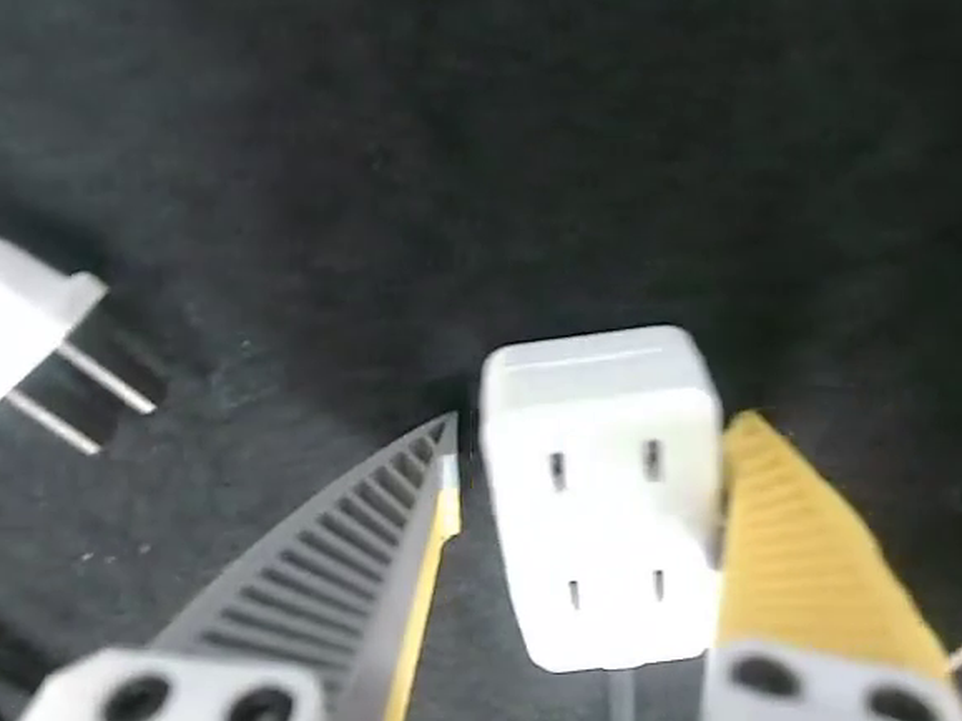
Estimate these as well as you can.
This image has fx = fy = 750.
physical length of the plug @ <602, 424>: 4.8 cm
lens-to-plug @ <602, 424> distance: 9.3 cm
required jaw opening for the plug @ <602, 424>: 3.0 cm
